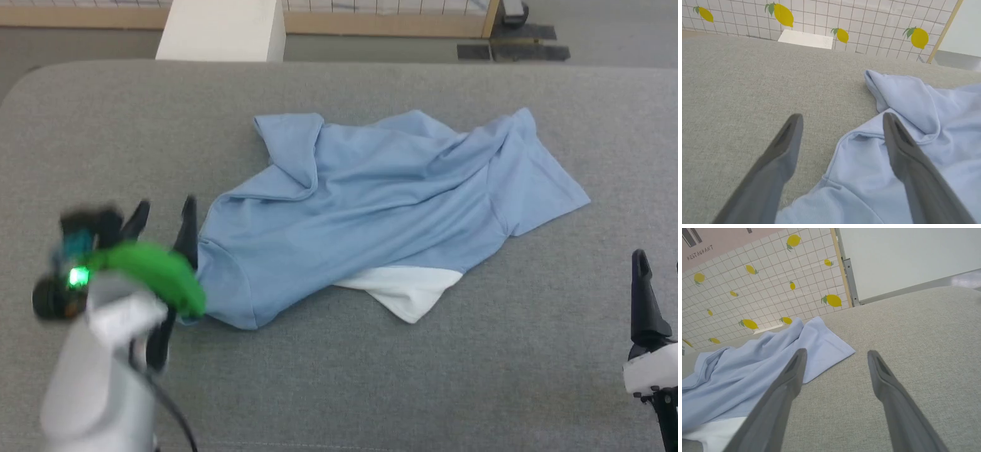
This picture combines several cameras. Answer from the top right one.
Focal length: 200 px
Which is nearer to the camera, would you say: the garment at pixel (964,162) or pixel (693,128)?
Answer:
Between the garment at pixel (964,162) and pixel (693,128), the one that comes first in depth is the garment at pixel (964,162).
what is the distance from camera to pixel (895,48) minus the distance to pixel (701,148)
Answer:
The depth of pixel (895,48) exceeds that of pixel (701,148) by 67.9cm.
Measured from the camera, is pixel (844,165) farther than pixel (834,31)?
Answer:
No.
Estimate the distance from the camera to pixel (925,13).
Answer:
The distance from the camera to pixel (925,13) comes out to 77.4cm.
